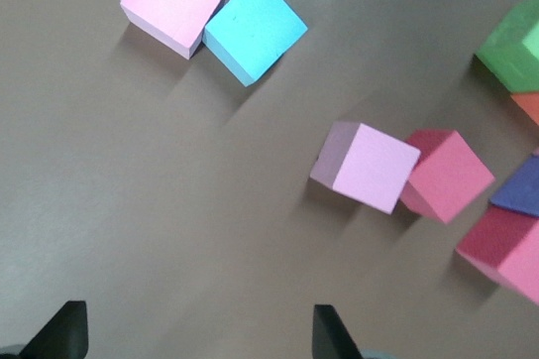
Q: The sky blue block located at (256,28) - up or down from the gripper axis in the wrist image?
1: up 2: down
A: 1
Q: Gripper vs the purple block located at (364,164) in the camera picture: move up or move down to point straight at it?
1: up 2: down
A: 1
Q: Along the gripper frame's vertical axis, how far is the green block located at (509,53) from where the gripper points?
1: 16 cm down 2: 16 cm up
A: 2
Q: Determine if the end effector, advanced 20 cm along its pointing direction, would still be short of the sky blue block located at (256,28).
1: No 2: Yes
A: 1
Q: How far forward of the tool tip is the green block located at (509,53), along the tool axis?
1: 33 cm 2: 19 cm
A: 2
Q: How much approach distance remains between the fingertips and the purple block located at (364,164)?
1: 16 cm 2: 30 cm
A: 1
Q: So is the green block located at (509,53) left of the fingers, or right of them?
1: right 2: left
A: 1
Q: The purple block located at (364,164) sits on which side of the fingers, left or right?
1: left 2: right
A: 2
